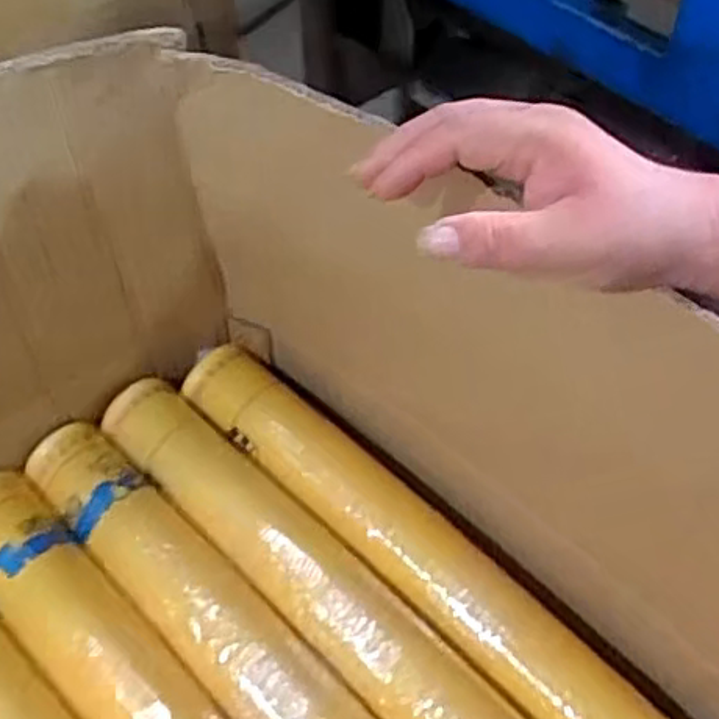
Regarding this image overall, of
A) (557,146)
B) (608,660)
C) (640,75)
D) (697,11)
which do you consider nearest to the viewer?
(557,146)

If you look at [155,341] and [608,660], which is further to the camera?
[155,341]

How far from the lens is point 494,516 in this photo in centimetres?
62.2

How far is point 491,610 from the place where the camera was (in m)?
0.596

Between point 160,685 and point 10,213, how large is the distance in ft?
0.979

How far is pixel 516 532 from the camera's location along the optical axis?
611mm

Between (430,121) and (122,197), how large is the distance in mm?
263

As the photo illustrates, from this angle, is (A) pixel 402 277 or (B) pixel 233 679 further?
(B) pixel 233 679

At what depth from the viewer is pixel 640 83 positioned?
54.5cm

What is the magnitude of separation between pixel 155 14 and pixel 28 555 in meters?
0.360

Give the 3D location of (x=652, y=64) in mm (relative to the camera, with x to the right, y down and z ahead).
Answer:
(183, -184, 527)

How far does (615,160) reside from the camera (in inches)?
13.83

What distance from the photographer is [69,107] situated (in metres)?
0.485

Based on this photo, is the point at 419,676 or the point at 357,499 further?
the point at 357,499

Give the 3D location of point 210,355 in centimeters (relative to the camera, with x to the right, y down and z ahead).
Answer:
(-11.3, -0.6, 69.3)

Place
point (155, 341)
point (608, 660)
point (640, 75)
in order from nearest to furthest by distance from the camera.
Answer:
point (640, 75), point (608, 660), point (155, 341)

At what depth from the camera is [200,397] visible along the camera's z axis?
684 millimetres

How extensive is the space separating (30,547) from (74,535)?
29mm

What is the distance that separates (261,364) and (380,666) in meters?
0.239

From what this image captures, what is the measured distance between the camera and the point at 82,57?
1.534 feet

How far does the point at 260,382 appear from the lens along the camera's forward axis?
69.3cm

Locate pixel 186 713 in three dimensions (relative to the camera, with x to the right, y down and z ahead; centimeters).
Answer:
(-10.1, 20.5, 57.4)

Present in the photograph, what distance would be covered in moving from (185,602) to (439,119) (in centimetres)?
37.7
